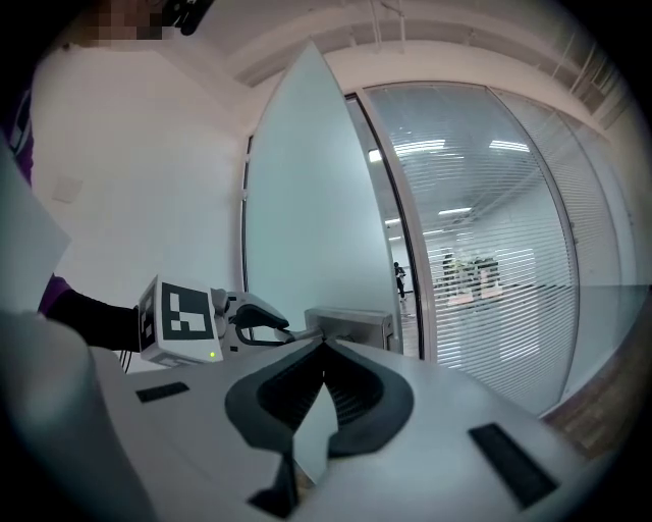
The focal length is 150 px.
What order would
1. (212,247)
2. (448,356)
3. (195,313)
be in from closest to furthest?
(195,313)
(448,356)
(212,247)

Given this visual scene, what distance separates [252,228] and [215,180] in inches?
15.53

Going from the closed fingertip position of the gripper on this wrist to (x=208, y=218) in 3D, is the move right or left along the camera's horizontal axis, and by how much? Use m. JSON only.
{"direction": "left", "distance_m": 0.639}

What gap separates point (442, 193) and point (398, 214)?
0.752 feet

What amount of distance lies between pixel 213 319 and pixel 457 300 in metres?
0.737

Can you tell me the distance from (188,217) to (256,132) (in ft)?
2.953

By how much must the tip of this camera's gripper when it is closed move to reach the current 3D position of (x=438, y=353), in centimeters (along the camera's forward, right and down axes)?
(37.9, 46.3, 32.5)

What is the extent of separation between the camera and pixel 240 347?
0.528ft

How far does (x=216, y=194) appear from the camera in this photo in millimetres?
766

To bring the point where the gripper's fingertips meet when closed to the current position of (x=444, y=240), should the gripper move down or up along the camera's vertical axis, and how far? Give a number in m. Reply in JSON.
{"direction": "up", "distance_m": 0.133}

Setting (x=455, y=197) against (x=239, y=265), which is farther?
(x=239, y=265)

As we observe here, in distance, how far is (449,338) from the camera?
480mm

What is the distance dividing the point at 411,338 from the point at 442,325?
138mm

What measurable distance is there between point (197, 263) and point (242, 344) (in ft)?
2.319

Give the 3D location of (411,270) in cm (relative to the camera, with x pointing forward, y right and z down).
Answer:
(56.1, 33.5, 4.2)

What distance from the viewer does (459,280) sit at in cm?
49.6

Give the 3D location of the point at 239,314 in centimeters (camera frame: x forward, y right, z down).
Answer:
(18.6, -11.7, 7.4)

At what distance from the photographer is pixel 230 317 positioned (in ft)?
0.565

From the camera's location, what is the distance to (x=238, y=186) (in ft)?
2.972

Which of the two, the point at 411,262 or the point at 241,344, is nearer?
the point at 241,344

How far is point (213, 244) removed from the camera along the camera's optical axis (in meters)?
0.731

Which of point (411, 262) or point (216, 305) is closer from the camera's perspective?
point (216, 305)

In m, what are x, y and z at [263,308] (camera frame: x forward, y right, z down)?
(0.220, -0.096, 0.074)

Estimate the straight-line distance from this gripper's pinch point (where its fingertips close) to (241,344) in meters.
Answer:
0.124

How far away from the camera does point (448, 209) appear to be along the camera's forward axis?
1.743ft

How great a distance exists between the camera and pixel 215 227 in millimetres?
750

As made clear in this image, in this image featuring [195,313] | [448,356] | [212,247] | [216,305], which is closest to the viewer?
[195,313]
